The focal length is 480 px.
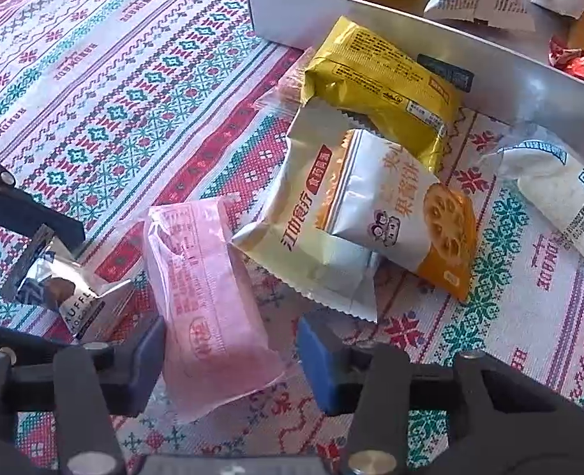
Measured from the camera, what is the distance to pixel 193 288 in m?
0.14

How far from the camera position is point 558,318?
0.596 feet

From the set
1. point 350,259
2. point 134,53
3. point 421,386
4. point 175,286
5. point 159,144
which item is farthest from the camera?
point 134,53

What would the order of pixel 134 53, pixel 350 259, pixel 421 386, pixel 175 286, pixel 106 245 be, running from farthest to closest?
pixel 134 53
pixel 106 245
pixel 350 259
pixel 175 286
pixel 421 386

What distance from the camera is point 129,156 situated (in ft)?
0.80

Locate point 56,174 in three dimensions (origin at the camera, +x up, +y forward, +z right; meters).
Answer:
(0.035, 0.240, -0.130)

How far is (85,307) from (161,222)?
0.05 m

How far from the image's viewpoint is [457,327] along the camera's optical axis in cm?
18.3

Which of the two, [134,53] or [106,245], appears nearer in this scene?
[106,245]

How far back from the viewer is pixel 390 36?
234mm

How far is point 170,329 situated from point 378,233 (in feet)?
0.27

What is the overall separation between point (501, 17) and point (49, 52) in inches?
12.66

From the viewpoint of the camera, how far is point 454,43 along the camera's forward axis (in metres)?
0.22

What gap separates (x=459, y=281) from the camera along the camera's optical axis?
0.605ft

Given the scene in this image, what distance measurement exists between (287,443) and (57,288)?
11.2cm

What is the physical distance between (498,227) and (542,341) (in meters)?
0.06

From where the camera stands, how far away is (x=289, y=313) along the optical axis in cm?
18.8

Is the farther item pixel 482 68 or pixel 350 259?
pixel 482 68

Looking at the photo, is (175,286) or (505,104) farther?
(505,104)

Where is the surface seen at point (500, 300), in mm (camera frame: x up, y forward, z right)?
(-27, 188, 89)

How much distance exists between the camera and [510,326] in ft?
0.60

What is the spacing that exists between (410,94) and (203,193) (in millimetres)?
109

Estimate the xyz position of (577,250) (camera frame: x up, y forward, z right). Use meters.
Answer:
(-0.008, 0.198, 0.138)
